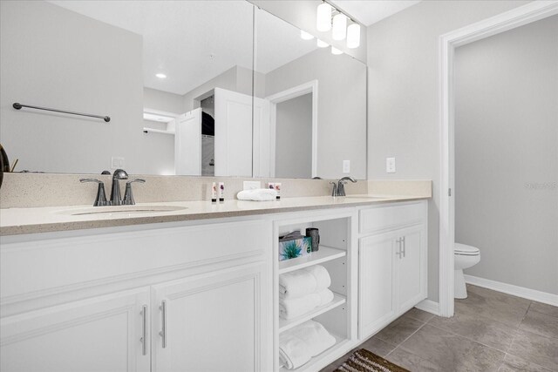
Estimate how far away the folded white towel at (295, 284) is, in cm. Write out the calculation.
Endpoints: (279, 284), (316, 284)
Actual span ≈ 17.5 cm
Span in the image = 316 - 279 = 37 px
Focal length ≈ 300 px
Depth = focal length × actual span / span in the image = 300 × 17.5 / 37 = 141.9 cm
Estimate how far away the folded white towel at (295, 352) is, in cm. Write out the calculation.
Endpoints: (293, 333), (293, 369)
Actual span ≈ 16.3 cm
Span in the image = 369 - 333 = 36 px
Depth = focal length × actual span / span in the image = 300 × 16.3 / 36 = 135.8 cm
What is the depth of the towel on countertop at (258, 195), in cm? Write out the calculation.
Endpoints: (236, 194), (276, 194)
Actual span ≈ 20.7 cm
Span in the image = 276 - 236 = 40 px
Depth = focal length × actual span / span in the image = 300 × 20.7 / 40 = 155.2 cm
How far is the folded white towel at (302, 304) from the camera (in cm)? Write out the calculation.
Endpoints: (279, 309), (319, 303)
Actual span ≈ 18.8 cm
Span in the image = √((319 - 279)² + (309 - 303)²) = 40 px
Depth = focal length × actual span / span in the image = 300 × 18.8 / 40 = 141.0 cm
